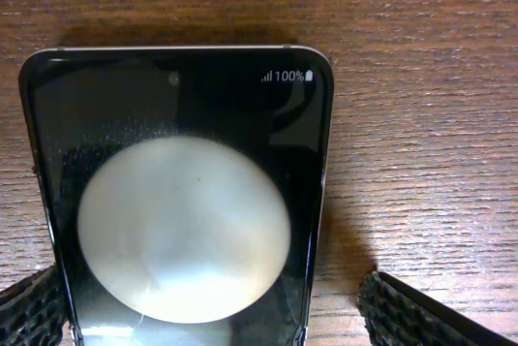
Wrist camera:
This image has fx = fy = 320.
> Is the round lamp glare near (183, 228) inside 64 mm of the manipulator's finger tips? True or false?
True
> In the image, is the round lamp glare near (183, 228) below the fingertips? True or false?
False
